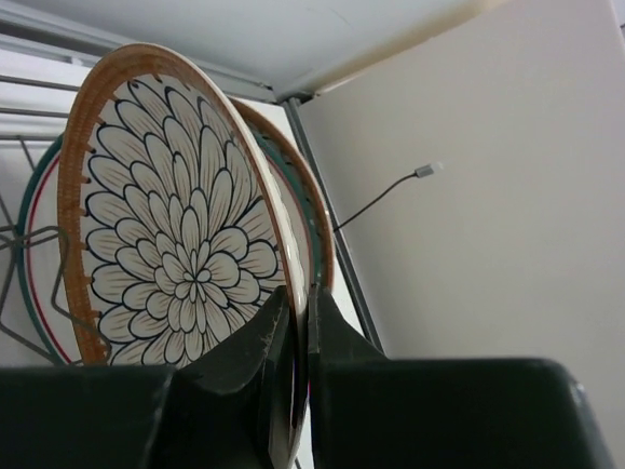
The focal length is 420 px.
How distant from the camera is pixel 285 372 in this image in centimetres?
9.9

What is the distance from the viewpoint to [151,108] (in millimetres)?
195

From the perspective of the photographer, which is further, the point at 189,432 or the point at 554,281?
the point at 554,281

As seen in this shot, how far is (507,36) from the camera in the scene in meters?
0.781

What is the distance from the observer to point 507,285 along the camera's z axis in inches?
33.37

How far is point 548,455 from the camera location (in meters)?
0.028

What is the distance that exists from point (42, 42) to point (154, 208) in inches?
10.00

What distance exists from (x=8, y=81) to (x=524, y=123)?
31.16 inches

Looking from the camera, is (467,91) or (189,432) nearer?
(189,432)

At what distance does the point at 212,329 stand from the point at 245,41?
1.770 feet

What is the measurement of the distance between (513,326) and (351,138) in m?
0.524

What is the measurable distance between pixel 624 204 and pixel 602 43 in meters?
0.284

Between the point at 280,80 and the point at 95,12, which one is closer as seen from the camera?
the point at 95,12

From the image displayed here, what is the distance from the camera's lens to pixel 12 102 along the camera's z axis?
316 millimetres

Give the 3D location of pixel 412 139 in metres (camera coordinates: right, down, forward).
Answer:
(0.210, -0.198, 0.885)

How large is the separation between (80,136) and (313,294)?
17.1 centimetres

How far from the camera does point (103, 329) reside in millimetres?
246

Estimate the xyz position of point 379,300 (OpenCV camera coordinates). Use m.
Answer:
(0.153, 0.152, 0.964)

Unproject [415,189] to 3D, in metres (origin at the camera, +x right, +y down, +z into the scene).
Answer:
(0.218, -0.095, 0.897)

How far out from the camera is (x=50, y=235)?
300mm

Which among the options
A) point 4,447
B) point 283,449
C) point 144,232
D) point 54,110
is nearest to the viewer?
point 4,447

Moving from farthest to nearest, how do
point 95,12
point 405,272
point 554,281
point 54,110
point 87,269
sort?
point 405,272 > point 554,281 > point 95,12 > point 54,110 > point 87,269

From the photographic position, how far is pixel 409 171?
2.942 feet
